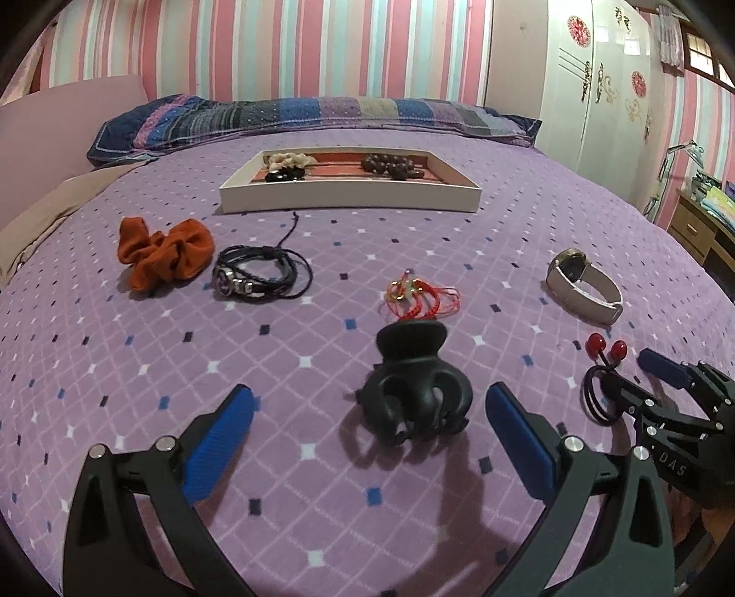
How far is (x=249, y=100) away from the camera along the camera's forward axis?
1289 millimetres

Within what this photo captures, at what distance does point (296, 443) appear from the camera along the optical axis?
116mm

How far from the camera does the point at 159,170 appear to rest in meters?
0.582

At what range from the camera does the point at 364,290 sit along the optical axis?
0.202m

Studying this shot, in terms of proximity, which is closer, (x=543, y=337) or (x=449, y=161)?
(x=543, y=337)

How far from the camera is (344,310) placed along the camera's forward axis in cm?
18.5

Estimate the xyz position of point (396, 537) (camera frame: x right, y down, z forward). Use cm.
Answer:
(1.2, 9.8, 8.7)

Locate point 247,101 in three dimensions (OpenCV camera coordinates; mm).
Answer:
(-677, -1127, 1198)

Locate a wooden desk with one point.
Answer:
[698,221]

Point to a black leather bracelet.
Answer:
(262, 273)

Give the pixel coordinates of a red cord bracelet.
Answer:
[421, 296]

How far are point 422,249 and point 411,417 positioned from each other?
0.584 feet

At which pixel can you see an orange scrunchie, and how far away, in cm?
(161, 253), 16.8 cm

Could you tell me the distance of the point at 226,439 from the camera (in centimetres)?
8.3

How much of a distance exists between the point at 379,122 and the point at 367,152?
2.189 feet

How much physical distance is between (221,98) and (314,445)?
1.925m

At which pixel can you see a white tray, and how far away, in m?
(349, 195), 0.318 m

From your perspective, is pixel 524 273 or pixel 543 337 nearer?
pixel 543 337

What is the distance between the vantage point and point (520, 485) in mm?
100

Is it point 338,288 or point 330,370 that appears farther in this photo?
point 338,288

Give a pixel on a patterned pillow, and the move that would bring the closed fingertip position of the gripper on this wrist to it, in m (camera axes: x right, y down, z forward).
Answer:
(313, 115), offset (-0.217, -0.771, 0.802)

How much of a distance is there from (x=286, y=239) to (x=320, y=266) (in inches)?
2.36

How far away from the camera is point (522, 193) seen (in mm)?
468
